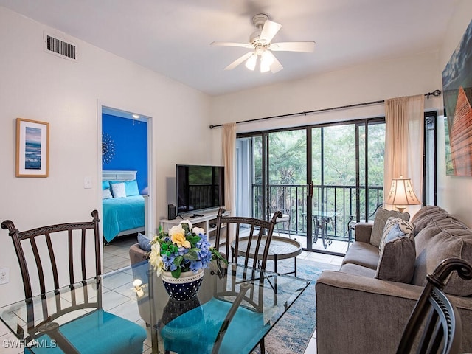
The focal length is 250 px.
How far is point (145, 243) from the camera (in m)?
2.023
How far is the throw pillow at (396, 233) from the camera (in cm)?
191.7
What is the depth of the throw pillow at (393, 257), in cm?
144.6
